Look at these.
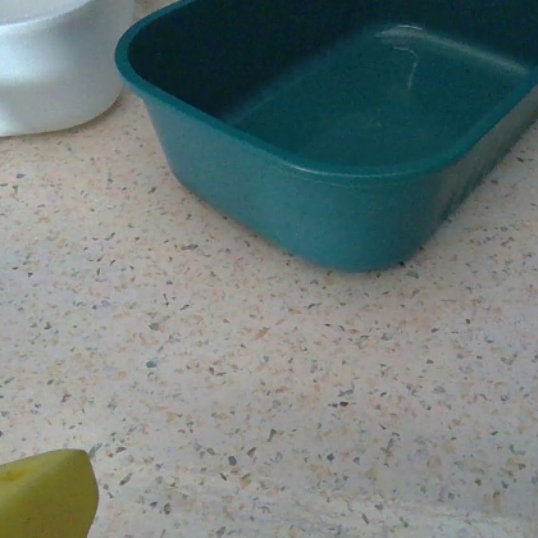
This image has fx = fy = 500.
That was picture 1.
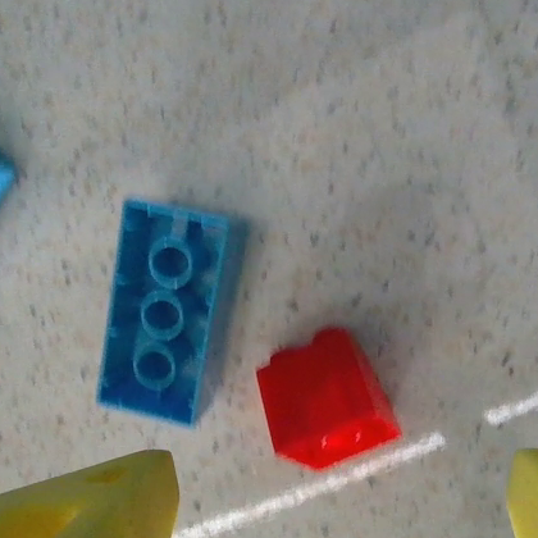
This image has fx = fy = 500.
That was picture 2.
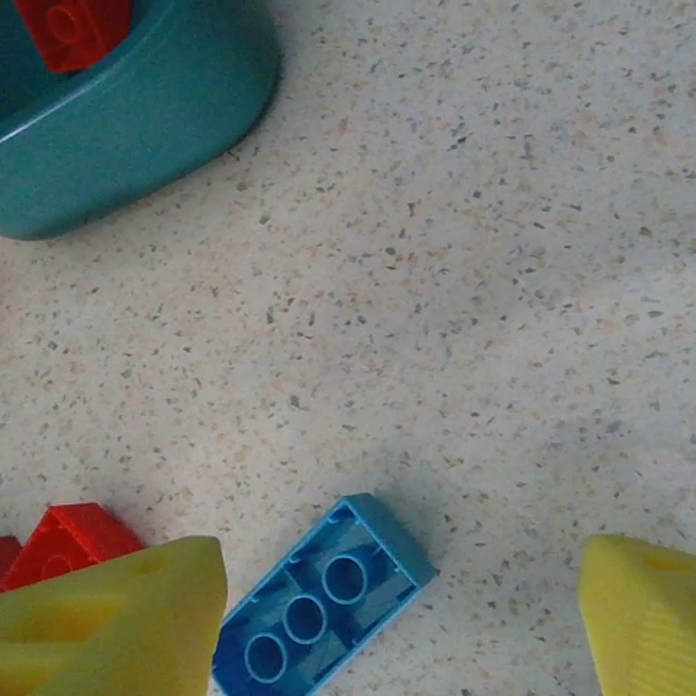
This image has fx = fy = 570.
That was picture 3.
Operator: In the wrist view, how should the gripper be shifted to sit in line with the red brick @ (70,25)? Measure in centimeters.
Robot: Left 13.3 cm and up 9.1 cm
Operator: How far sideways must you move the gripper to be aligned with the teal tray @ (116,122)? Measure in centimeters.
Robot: Left 8.4 cm
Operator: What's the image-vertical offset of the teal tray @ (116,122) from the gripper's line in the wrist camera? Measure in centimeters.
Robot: Up 6.0 cm
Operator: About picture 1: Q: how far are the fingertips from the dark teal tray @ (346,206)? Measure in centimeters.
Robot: 10.4 cm
